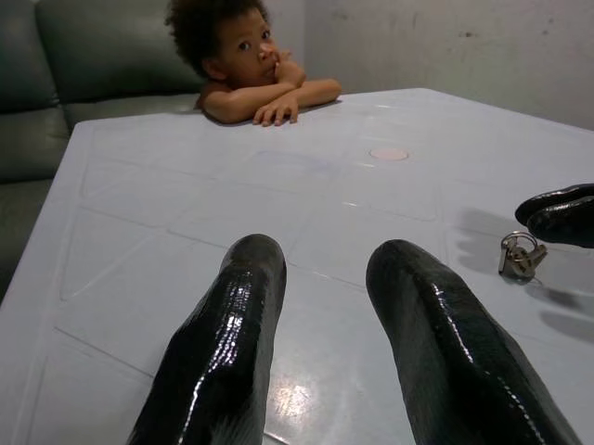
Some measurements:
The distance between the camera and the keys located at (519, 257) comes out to 0.257 metres.
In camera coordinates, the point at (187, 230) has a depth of 0.310 metres.
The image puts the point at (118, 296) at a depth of 0.236 metres.
